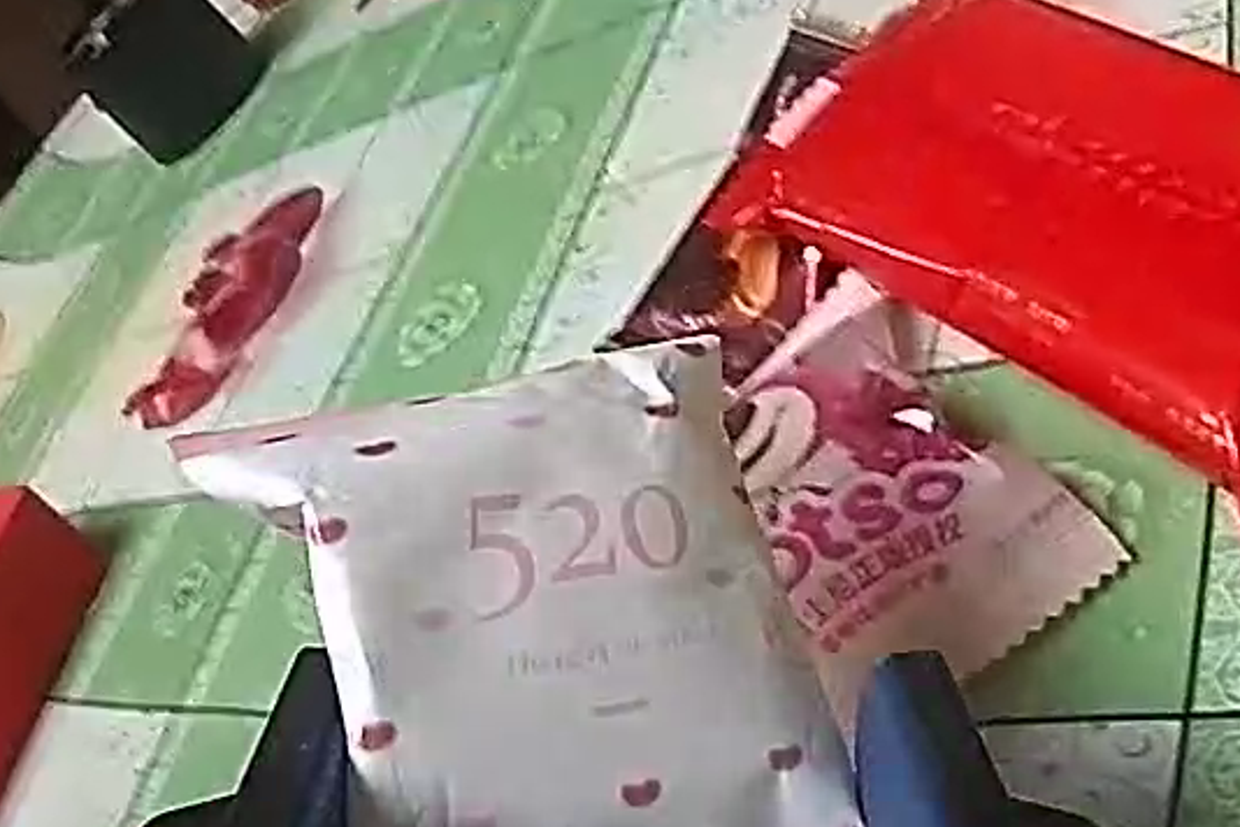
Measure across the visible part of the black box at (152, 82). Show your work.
Real size ≈ 5.8 cm
Endpoints: (113, 124), (220, 11)
Apparent size = √((220 − 113)² + (124 − 11)²) = 156 px
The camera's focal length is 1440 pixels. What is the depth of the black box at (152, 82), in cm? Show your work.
Distance = focal length × real size / apparent size = 1440 × 5.8 / 156 = 53.5 cm
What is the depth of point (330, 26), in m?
0.513
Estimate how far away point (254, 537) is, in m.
0.303
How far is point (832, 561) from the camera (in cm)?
18.5
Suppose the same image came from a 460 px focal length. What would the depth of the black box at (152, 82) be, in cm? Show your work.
Distance = focal length × real size / apparent size = 460 × 5.8 / 156 = 17.1 cm
